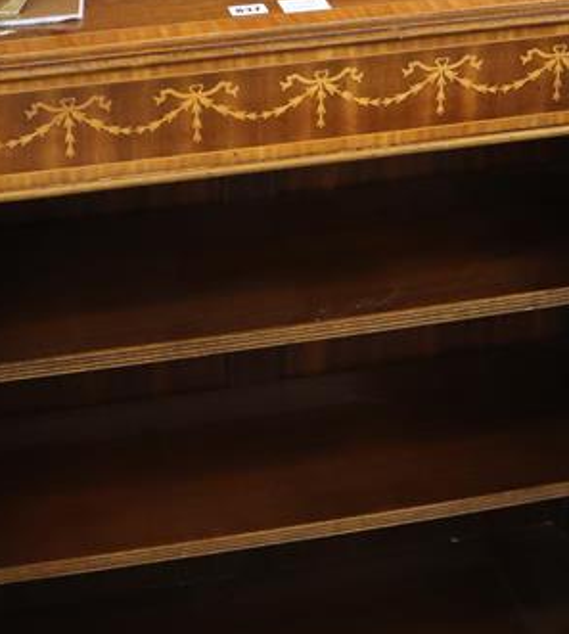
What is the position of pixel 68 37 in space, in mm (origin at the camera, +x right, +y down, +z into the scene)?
(-181, -233, 1420)

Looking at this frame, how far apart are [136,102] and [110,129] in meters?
0.03

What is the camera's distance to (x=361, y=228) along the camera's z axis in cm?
176

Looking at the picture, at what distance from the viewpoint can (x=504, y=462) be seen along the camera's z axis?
71.1 inches

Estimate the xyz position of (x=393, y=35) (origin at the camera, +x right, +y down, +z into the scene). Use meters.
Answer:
(0.09, -0.24, 1.45)

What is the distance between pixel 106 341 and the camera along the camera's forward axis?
1.57m

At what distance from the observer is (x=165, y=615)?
2031 mm

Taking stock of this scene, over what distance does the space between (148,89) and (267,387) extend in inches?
23.7

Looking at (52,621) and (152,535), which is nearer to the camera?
(152,535)

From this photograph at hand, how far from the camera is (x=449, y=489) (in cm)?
176

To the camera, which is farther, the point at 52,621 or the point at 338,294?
the point at 52,621

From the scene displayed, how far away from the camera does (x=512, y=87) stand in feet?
4.94

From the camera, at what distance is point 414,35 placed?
4.77 ft

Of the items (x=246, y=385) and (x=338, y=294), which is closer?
(x=338, y=294)

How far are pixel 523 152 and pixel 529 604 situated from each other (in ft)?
1.79

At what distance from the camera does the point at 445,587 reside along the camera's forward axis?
6.77ft

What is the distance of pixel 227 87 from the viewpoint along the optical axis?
1.44 metres

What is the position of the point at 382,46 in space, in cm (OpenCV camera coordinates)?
(8, -23, 146)

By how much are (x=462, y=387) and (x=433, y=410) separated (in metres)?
0.06

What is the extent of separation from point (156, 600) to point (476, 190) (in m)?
0.64

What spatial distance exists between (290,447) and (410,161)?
35 cm
